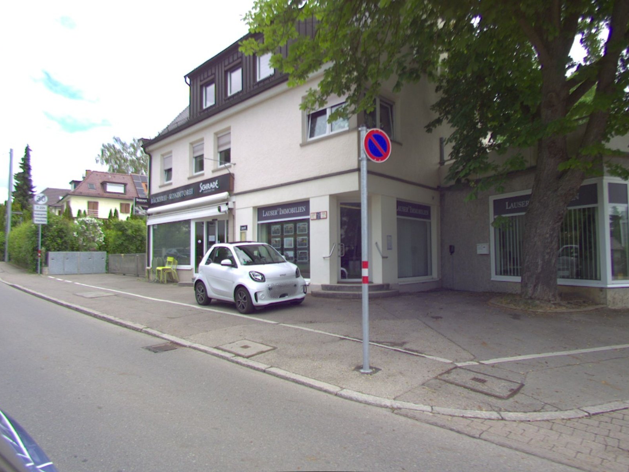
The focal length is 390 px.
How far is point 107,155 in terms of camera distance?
220 ft

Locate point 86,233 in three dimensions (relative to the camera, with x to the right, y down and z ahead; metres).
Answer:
(-13.68, -0.17, 23.91)

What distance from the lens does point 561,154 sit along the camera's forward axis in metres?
8.10

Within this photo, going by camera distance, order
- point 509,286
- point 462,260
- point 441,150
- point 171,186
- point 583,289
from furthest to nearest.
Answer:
point 171,186
point 441,150
point 462,260
point 509,286
point 583,289

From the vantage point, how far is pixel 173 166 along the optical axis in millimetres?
17443

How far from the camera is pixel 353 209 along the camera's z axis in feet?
47.9

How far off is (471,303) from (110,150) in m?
73.1

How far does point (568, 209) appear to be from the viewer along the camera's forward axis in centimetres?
841

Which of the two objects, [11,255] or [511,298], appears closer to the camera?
[511,298]

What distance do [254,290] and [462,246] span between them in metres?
7.29

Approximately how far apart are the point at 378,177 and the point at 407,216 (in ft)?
6.71

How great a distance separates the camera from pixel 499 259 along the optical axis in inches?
445

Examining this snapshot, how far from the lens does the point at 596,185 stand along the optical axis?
345 inches

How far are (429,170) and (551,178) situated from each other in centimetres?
501

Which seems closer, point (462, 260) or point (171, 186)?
point (462, 260)

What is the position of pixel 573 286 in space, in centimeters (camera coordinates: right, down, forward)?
(616, 118, 918)

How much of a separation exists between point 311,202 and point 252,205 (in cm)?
277

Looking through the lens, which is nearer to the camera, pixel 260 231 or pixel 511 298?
pixel 511 298

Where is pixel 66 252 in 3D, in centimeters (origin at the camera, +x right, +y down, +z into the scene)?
(-1417, 91, 2282)

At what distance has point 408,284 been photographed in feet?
38.0

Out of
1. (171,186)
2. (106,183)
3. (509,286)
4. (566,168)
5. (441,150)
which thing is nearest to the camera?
(566,168)

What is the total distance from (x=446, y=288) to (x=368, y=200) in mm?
4153

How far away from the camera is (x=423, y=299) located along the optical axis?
1011 centimetres
